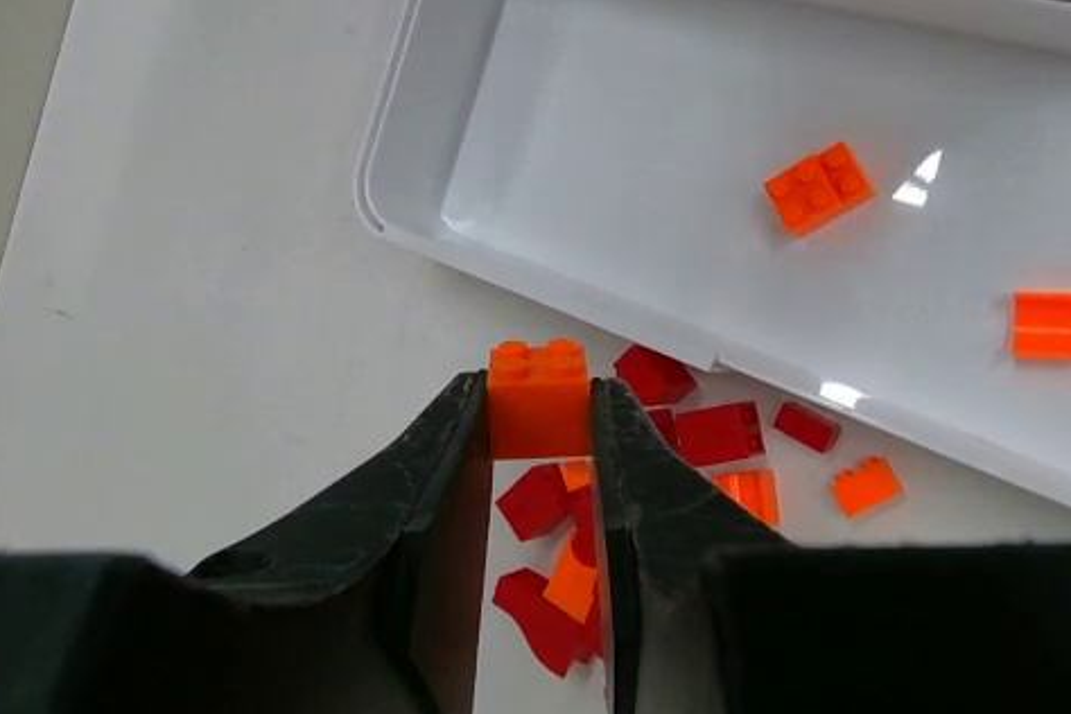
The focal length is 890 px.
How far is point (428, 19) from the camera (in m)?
0.282
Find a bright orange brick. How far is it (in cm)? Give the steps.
Position in the image: (538, 394)
Opposite edges: (538, 346), (538, 457)
Size in pixels = 457 - 346 = 111 px
True size: about 1.8 cm
Distance from the camera = focal length * true size / size in pixels = 890 * 1.8 / 111 = 14.4 cm
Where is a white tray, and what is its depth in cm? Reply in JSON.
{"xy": [624, 118], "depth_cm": 28.0}
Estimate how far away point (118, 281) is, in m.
0.412
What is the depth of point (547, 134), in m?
0.293
